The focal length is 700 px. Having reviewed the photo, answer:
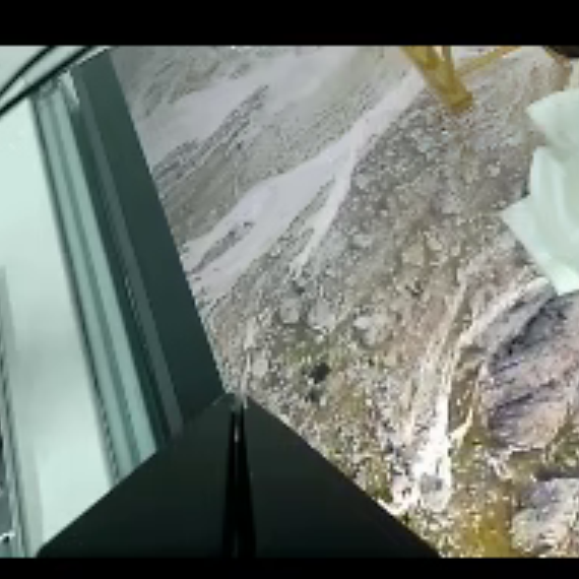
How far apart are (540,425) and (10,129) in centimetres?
67.2

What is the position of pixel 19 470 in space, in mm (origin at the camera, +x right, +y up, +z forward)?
(-224, -151, 557)

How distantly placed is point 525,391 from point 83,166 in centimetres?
50.2

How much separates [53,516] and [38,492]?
27 mm

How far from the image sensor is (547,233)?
553 millimetres

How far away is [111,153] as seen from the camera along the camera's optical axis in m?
0.746

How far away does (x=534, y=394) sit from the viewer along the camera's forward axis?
1.585 ft

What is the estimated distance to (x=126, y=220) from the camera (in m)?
0.682

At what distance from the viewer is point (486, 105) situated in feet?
2.118

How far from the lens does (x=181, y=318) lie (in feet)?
1.960

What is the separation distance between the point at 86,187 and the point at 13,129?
17.4 cm

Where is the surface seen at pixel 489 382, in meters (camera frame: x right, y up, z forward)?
(0.139, -0.065, 0.497)

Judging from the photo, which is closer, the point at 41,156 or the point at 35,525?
the point at 35,525

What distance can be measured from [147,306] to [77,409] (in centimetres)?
10.9

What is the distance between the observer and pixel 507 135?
0.620 meters

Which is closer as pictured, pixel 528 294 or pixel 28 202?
pixel 528 294

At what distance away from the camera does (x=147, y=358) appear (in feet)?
1.916

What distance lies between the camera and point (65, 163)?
754 millimetres

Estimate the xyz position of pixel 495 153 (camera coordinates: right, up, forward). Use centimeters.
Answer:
(17.2, 11.3, 61.3)

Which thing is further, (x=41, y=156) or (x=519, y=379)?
(x=41, y=156)

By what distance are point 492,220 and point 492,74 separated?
0.543 feet
